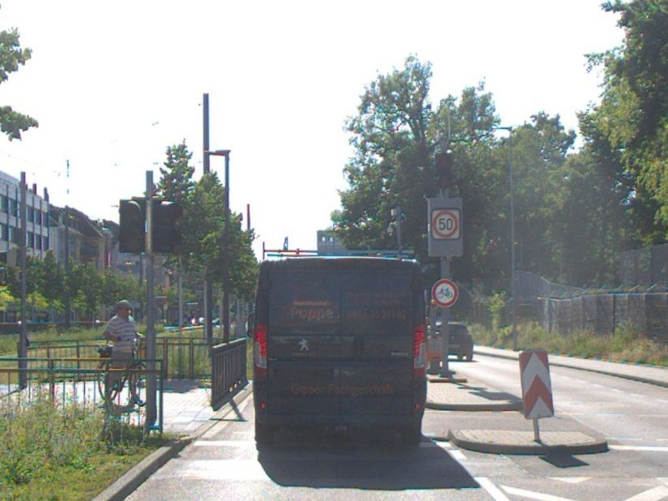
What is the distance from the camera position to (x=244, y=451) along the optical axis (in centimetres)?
1480

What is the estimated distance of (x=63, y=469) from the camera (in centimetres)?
1219

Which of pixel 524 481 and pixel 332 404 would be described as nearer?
pixel 524 481

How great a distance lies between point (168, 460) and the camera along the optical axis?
13.5m

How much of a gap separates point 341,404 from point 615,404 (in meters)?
10.2

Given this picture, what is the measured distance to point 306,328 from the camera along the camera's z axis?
14549 mm

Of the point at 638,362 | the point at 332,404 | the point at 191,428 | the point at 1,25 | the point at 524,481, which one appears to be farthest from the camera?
the point at 638,362

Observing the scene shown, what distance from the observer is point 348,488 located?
11671 mm

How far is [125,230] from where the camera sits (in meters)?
19.0

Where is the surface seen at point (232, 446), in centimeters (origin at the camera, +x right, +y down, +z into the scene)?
(-120, 220, 1534)

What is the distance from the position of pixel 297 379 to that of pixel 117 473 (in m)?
3.08

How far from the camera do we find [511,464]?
13628 millimetres

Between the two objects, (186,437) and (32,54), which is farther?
(186,437)

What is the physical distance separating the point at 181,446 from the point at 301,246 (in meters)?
3.51

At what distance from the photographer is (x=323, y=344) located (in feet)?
47.9

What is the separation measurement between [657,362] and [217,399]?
19980 millimetres

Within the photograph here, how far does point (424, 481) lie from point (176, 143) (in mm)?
23594

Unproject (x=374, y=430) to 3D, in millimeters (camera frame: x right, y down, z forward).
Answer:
(473, 1996, 15082)

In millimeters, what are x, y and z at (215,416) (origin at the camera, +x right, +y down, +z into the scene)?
(-1785, 2376, 19610)

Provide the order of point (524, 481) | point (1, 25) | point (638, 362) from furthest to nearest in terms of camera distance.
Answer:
point (638, 362) > point (1, 25) > point (524, 481)

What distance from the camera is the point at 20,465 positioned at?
11.4 m

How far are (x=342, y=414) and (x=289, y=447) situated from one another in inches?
43.4
